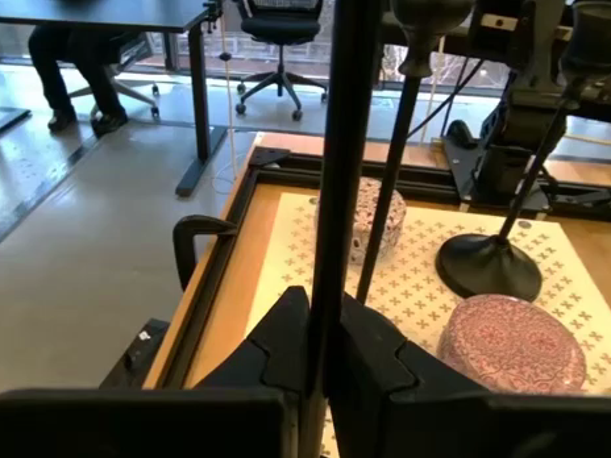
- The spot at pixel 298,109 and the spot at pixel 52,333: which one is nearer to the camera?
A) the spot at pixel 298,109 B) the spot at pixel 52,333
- B
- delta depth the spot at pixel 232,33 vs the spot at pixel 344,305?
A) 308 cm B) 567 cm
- A
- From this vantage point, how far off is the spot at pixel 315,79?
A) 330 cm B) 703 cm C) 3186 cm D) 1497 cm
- A
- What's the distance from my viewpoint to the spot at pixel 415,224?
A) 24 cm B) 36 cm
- B
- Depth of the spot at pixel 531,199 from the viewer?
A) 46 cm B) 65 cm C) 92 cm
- B
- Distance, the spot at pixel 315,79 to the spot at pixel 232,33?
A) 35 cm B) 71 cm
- B
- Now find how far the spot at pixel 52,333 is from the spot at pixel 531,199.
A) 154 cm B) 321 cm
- A
